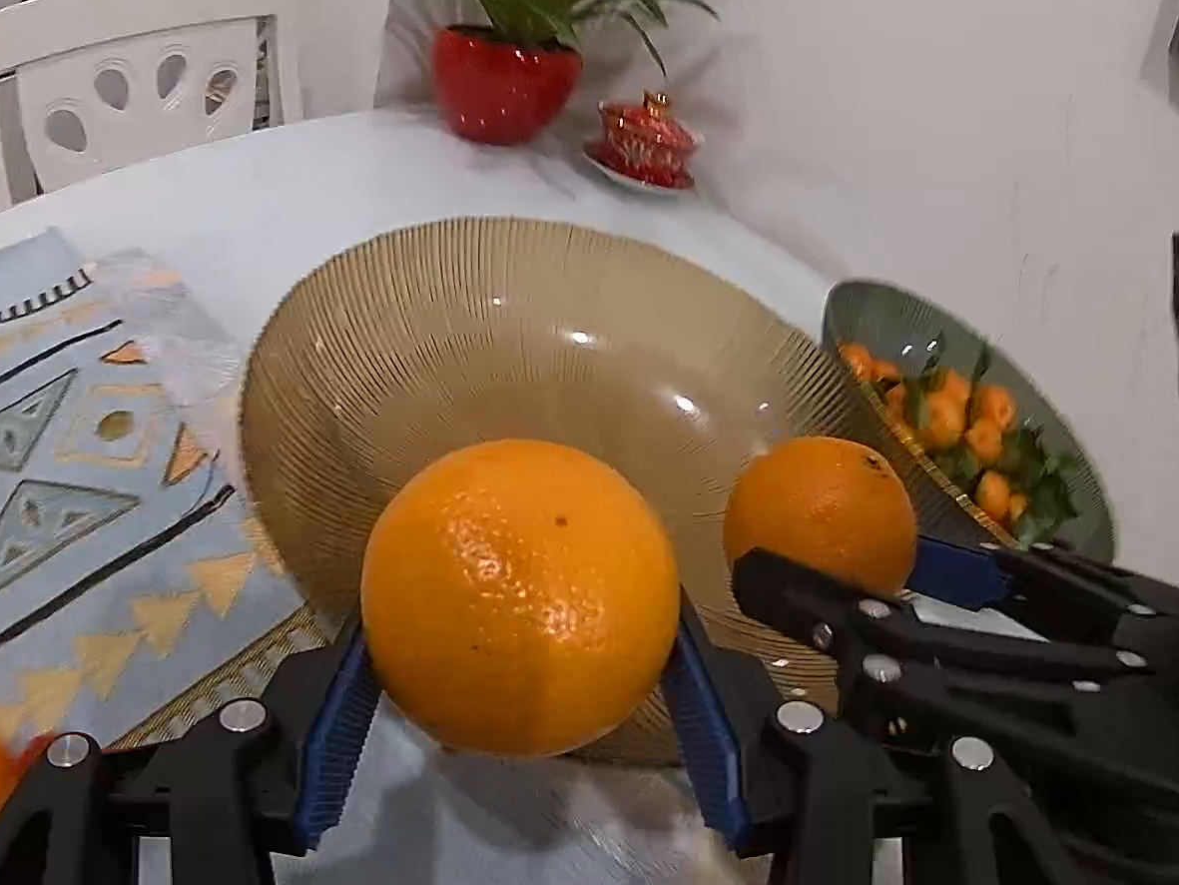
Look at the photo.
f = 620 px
Pushing the large orange at (519, 574) to the ribbed golden bowl at (442, 336) moves it, in depth from the camera, farther
Toward the large orange at (519, 574), the ribbed golden bowl at (442, 336) must move in the image in this vertical direction: down.
